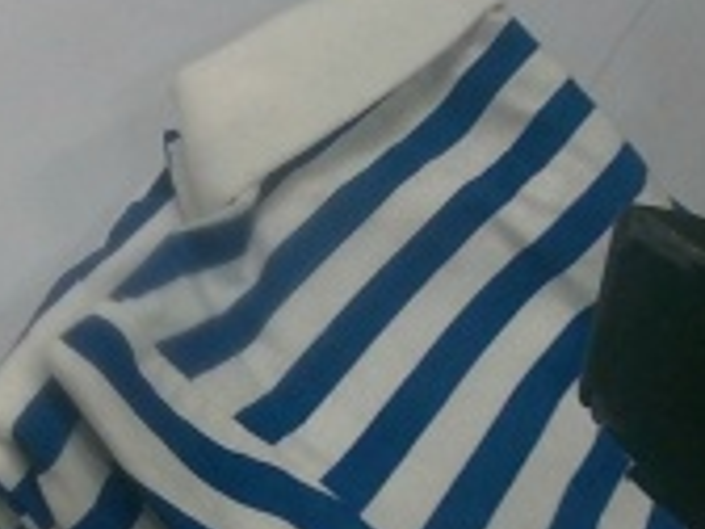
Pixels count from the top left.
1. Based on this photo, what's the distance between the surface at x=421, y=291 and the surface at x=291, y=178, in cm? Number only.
3.6
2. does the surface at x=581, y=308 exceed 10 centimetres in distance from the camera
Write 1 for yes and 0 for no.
1
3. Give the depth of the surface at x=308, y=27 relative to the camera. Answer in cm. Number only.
20.3
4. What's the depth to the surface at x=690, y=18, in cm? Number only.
32.7
